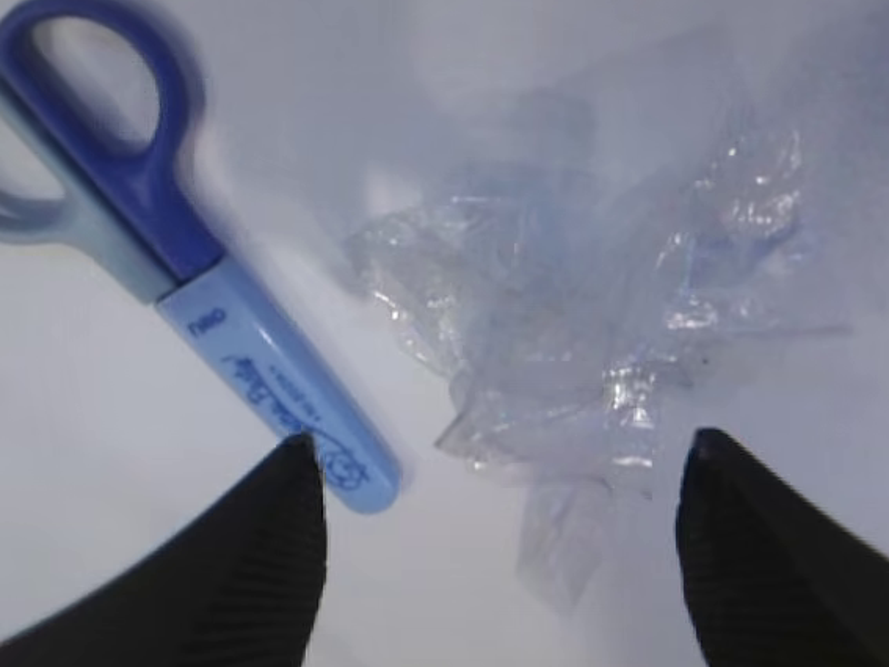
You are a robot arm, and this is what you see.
is the blue scissors @ (190,292) left of the jaws
True or false?
true

How far are the pincers' tips from the crumpled plastic sheet @ (580,371) in m?
0.055 m, roughly.

Would the gripper still be short of the blue scissors @ (190,292) after advancing 0.024 m in the direction it points? True or false?
true

